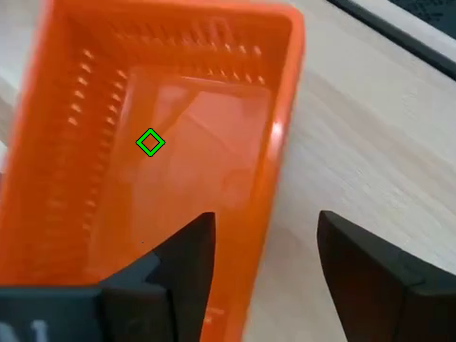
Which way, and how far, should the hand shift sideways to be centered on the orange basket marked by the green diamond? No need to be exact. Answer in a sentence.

With respect to the gripper tips, the lateral displacement of the orange basket marked by the green diamond is 59 mm to the left.

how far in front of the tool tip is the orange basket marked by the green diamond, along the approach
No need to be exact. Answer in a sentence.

The forward distance from the fingertips along the tool axis to the orange basket marked by the green diamond is 76 mm.

